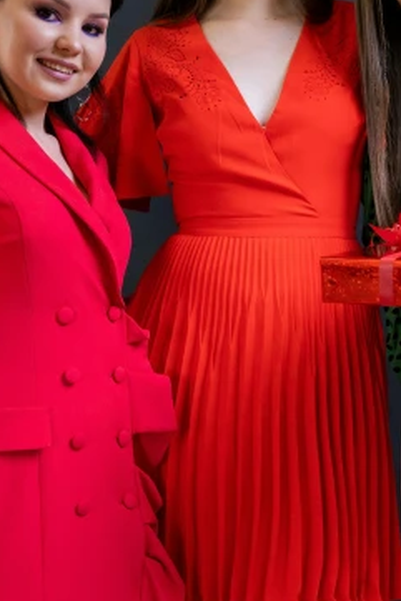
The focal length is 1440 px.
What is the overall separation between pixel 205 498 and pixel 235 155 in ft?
1.95

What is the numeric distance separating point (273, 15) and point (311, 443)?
0.79 m

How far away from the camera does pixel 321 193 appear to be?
2.52 m

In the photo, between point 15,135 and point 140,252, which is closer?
point 15,135

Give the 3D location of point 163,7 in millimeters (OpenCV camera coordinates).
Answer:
(-70, -558, 2722)

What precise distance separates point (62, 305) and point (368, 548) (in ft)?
2.37

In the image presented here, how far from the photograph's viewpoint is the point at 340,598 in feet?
8.09

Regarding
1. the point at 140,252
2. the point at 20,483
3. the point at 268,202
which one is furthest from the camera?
the point at 140,252

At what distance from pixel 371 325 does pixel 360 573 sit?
43 cm

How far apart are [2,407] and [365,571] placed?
738mm

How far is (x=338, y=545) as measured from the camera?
247 cm

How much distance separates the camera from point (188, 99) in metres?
2.58

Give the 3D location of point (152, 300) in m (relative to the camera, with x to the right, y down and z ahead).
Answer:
(-0.09, 0.00, 2.60)

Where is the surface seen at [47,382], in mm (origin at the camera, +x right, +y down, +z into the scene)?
(-228, 121, 2164)

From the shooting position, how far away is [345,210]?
255cm

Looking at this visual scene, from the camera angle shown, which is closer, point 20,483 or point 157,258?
point 20,483

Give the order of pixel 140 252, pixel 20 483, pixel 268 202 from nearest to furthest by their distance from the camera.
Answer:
pixel 20 483 → pixel 268 202 → pixel 140 252

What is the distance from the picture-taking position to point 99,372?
2.22 meters

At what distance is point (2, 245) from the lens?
216 centimetres

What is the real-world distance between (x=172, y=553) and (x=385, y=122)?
83 cm

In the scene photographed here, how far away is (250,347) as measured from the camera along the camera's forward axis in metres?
2.46

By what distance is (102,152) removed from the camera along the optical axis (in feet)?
8.71

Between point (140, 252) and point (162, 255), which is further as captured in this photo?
point (140, 252)
